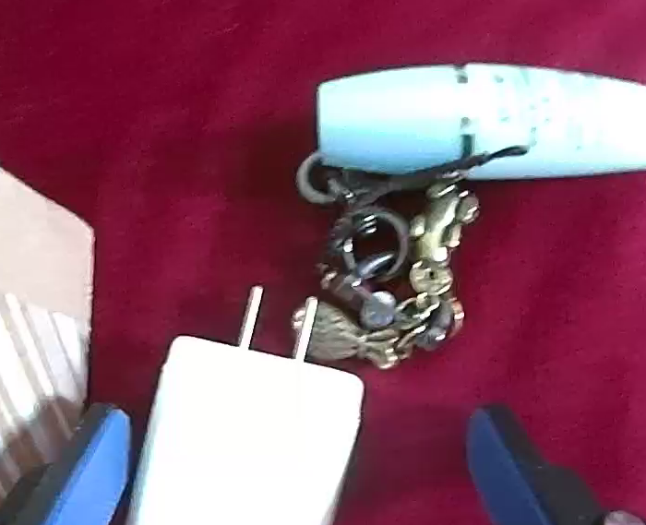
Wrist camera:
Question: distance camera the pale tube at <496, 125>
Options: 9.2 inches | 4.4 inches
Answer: 4.4 inches

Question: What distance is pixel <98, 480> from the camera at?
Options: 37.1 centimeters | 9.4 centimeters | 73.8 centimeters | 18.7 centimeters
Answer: 9.4 centimeters

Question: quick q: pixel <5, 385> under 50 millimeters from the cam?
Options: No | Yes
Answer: No

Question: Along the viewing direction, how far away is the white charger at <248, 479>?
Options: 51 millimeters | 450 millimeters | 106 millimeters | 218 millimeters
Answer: 106 millimeters

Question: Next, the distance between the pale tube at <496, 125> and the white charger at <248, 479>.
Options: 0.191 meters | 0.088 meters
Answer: 0.088 meters

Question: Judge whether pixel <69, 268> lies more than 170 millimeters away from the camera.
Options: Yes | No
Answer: No

